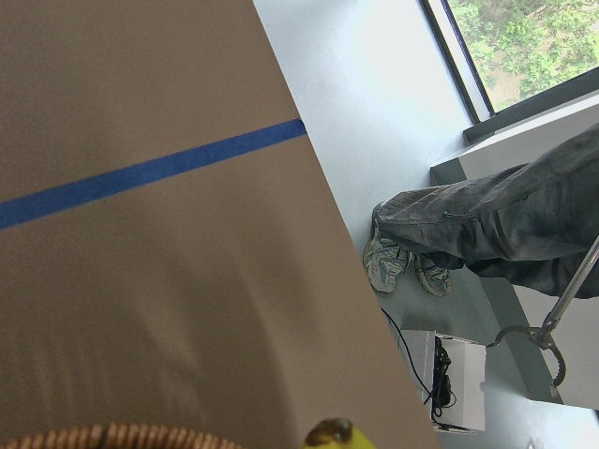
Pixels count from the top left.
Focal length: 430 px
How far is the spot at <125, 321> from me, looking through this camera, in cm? Maybe 18.5 cm.
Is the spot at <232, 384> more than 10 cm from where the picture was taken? Yep.
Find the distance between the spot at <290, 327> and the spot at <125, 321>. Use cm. My estimate is 8.0 cm.
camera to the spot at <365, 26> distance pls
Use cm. It's 151.0 cm away.
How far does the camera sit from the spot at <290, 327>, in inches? Roughly 8.7 in from the viewpoint.
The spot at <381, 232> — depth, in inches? About 52.3 in.
